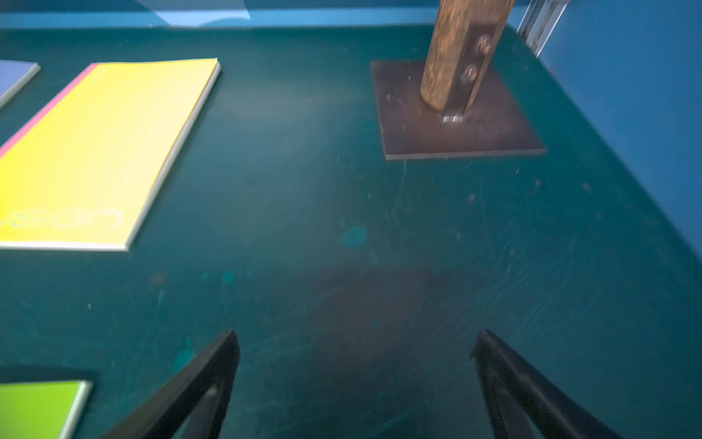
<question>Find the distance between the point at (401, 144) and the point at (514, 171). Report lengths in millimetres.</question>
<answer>Roughly 103 millimetres</answer>
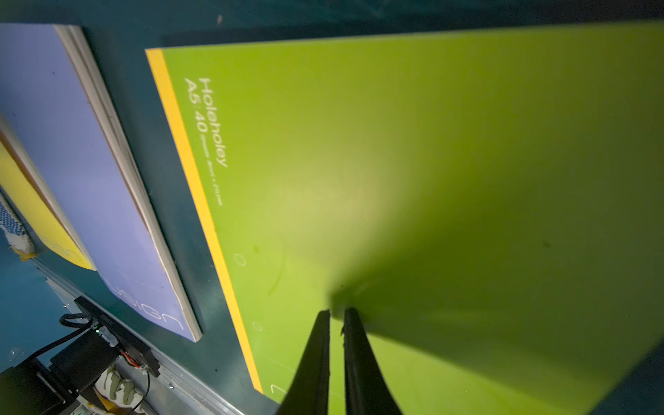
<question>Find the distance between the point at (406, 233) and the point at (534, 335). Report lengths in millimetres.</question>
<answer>Roughly 45 millimetres</answer>
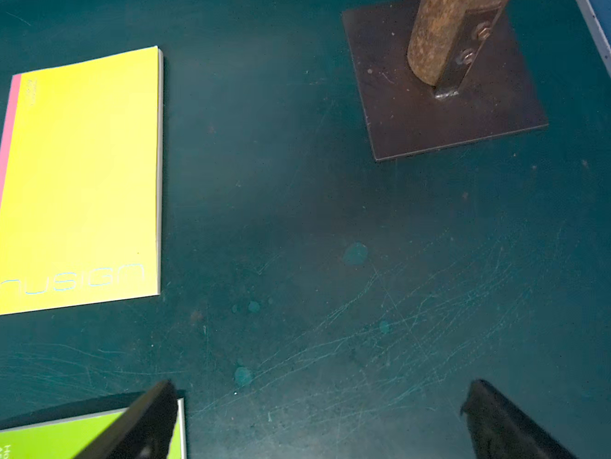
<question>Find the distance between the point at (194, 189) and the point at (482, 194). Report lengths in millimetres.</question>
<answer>Roughly 241 millimetres</answer>
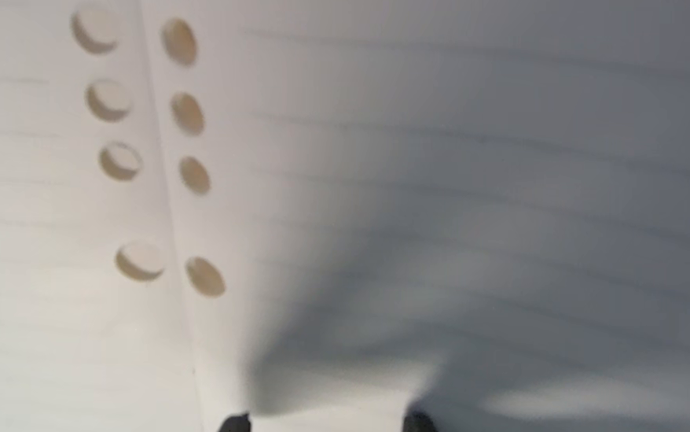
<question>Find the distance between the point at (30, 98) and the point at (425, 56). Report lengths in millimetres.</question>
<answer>Roughly 57 millimetres</answer>
